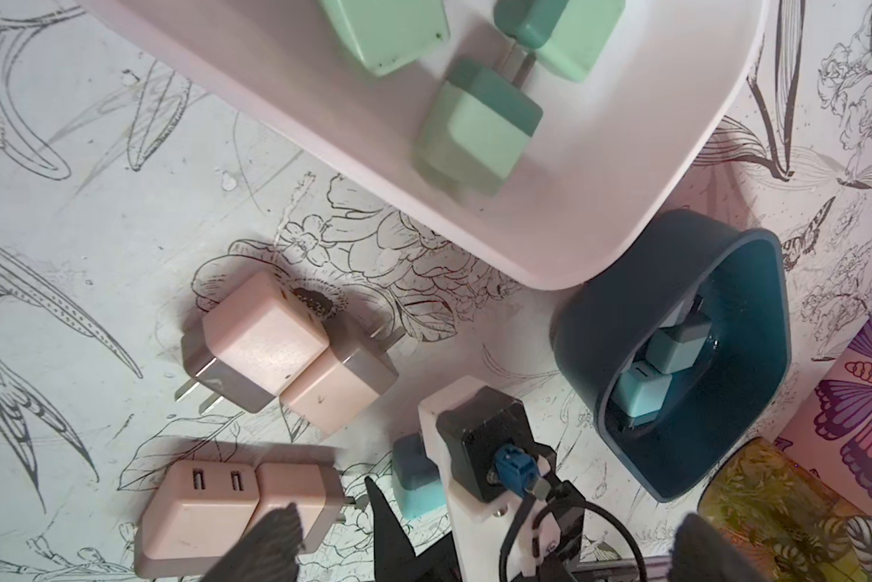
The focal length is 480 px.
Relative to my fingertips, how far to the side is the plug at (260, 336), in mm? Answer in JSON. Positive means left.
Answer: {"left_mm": 94}
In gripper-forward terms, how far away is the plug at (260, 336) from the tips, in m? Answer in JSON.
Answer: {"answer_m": 0.104}
